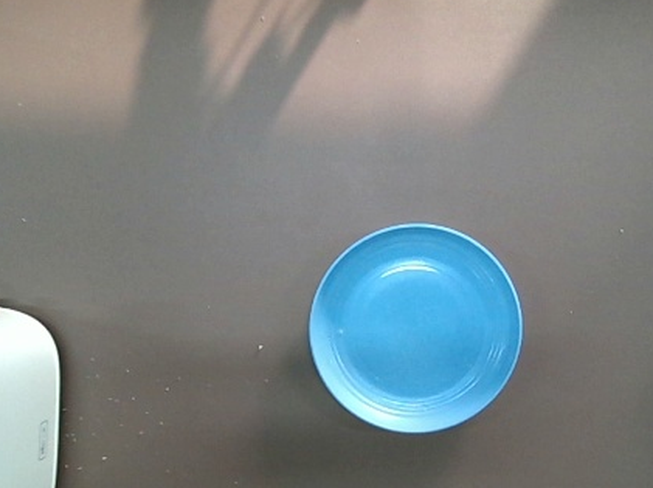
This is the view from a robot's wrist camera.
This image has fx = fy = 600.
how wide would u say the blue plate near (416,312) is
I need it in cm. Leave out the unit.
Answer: 19.9
